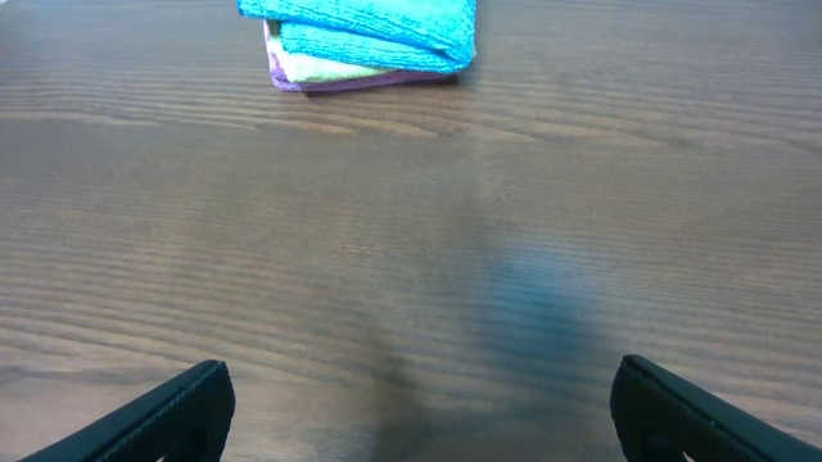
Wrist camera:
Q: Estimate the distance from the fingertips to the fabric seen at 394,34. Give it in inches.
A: 9.8 in
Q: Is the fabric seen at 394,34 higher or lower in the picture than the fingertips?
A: higher
